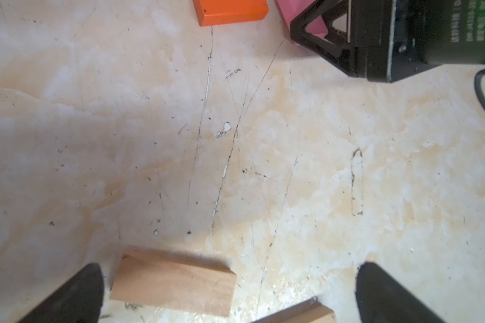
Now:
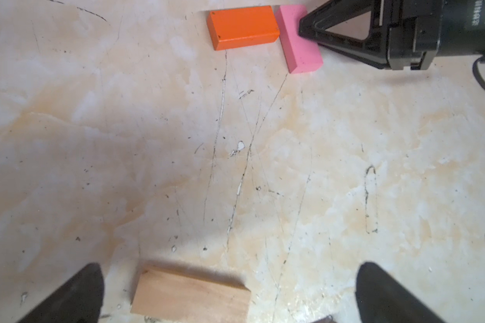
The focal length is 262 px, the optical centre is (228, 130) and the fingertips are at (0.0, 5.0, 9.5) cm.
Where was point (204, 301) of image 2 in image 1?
[187, 285]
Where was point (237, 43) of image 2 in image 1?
[224, 19]
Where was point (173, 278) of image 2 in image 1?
[155, 263]
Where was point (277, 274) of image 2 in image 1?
[263, 257]
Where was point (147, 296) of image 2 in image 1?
[128, 282]
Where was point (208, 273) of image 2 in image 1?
[192, 257]
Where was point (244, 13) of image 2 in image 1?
out of view
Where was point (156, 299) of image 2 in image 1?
[137, 285]
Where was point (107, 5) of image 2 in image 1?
out of view
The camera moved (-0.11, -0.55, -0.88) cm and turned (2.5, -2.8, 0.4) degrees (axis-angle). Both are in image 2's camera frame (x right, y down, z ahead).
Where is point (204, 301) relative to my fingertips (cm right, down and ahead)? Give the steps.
Match in image 1: (187, 285)
Lens distortion: small
With the camera's turn undone = (187, 285) rotated by (-2.5, 2.8, -0.4) degrees = (200, 300)
Parallax in x = 200 - 204 = -4 px, too small to triangulate
Depth ~ 17.1 cm
Right of the camera ~ -1.6 cm
Down from the camera ~ 10.5 cm
Offset = (right, down, depth) - fingertips = (-1.6, 10.5, 17.1) - (0.0, 5.0, 9.5) = (-1.6, 5.5, 7.6) cm
Between the fingers? no
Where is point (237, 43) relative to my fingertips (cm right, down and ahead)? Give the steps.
Match in image 1: (224, 19)
Lens distortion: small, but non-square pixels can throw off triangulation
Depth ~ 23.1 cm
Right of the camera ~ 0.8 cm
Down from the camera ~ -7.2 cm
Offset = (right, down, depth) - fingertips = (0.8, -7.2, 23.1) - (0.0, 5.0, 9.5) = (0.8, -12.2, 13.6) cm
Between the fingers? no
